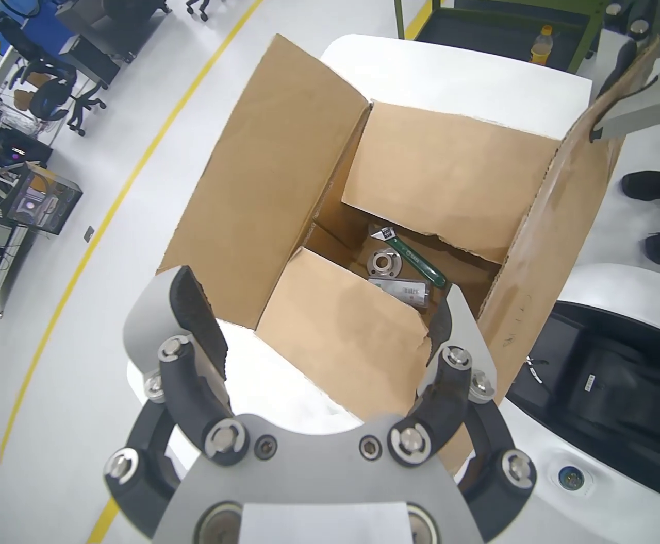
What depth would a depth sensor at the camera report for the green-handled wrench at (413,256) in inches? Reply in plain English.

14.1 inches, roughly.

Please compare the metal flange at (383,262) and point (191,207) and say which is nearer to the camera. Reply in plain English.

Point (191,207) sits closer.

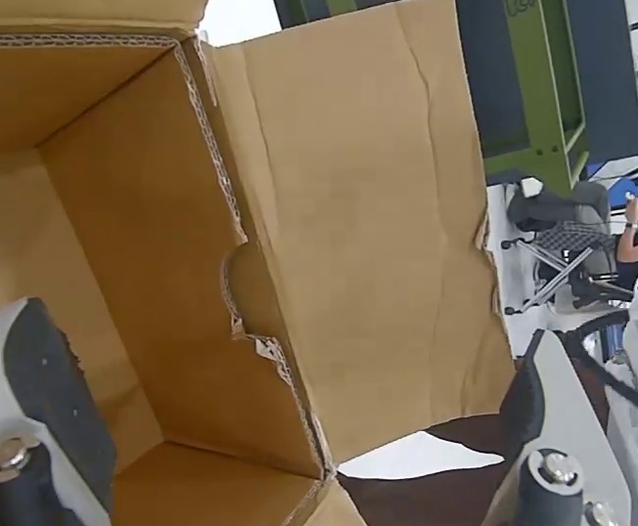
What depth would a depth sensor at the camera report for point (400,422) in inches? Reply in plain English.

10.4 inches, roughly.

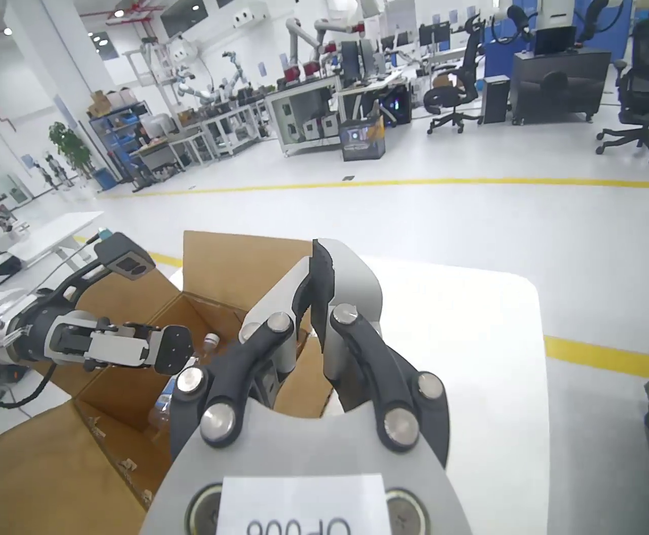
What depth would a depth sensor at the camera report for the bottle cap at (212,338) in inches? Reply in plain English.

19.9 inches, roughly.

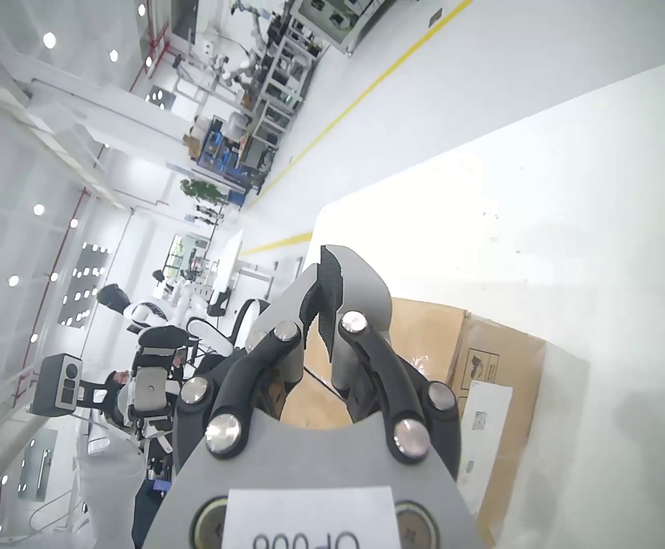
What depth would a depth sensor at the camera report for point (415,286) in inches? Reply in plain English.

17.3 inches, roughly.

